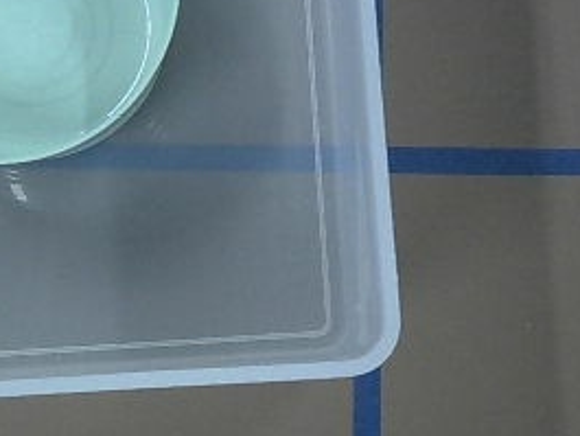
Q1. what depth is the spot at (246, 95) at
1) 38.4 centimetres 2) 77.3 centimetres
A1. 1

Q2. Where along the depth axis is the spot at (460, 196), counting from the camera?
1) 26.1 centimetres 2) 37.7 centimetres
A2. 2

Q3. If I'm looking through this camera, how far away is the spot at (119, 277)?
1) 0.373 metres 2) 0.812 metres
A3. 1

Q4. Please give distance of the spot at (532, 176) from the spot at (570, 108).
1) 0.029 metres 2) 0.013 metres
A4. 1

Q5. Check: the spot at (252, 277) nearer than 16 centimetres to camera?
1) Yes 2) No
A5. 2

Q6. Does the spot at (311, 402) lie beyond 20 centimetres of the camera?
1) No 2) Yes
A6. 2

